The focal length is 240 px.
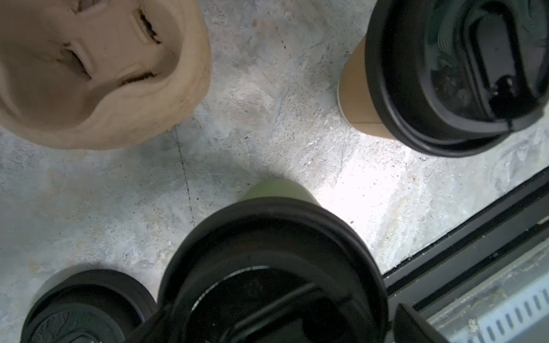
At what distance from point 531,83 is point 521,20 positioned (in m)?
0.024

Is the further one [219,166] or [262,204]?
[219,166]

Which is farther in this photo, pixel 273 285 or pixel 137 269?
pixel 137 269

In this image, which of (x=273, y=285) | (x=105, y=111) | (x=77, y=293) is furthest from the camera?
(x=77, y=293)

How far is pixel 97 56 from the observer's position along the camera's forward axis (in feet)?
0.502

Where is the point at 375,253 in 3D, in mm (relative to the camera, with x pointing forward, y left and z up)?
(213, -91, -69)

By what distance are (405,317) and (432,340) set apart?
0.013m

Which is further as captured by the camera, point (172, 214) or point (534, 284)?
point (534, 284)

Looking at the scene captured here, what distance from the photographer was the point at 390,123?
109mm

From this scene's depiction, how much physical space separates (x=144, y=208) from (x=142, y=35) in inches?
4.53

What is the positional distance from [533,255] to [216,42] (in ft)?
1.107

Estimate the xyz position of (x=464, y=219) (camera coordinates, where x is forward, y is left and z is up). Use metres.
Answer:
(0.216, -0.176, -0.042)

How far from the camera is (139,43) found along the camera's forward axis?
15.5 centimetres

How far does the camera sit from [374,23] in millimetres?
104

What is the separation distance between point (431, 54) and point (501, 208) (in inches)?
8.30

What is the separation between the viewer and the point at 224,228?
0.288ft

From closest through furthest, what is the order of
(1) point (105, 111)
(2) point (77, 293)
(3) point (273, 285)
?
1. (3) point (273, 285)
2. (1) point (105, 111)
3. (2) point (77, 293)

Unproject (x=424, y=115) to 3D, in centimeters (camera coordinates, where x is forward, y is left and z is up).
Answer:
(10.0, -6.4, 2.2)

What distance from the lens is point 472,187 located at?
21.3cm

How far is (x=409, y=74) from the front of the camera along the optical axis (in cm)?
9.6

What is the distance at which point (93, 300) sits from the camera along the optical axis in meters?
0.177

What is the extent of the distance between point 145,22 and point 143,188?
108mm

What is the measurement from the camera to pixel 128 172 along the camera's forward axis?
0.193 meters
